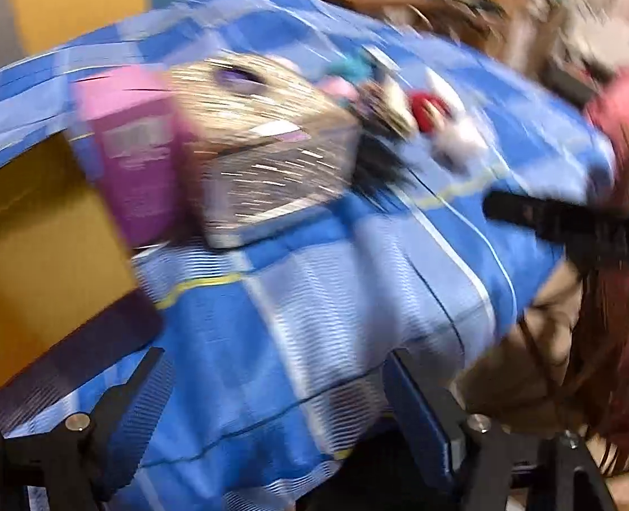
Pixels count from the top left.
* **point (x=447, y=371) z-depth:** 0.23 m
* **point (x=137, y=207) z-depth:** 0.23 m
* **point (x=78, y=79) z-depth:** 0.50 m
* **point (x=473, y=168) z-depth:** 0.37 m
* **point (x=487, y=305) z-depth:** 0.26 m
